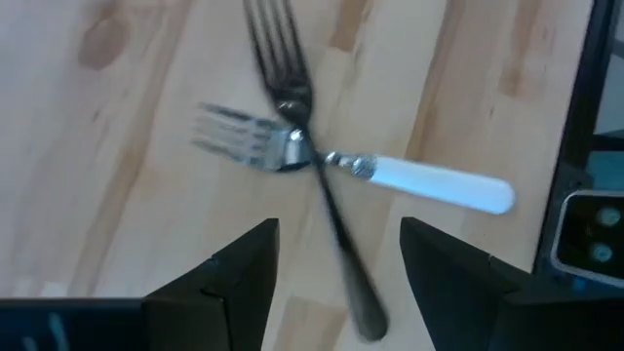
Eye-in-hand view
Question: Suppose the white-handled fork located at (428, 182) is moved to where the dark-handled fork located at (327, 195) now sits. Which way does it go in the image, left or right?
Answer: left

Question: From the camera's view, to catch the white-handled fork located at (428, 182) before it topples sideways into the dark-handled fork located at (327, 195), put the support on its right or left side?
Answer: left

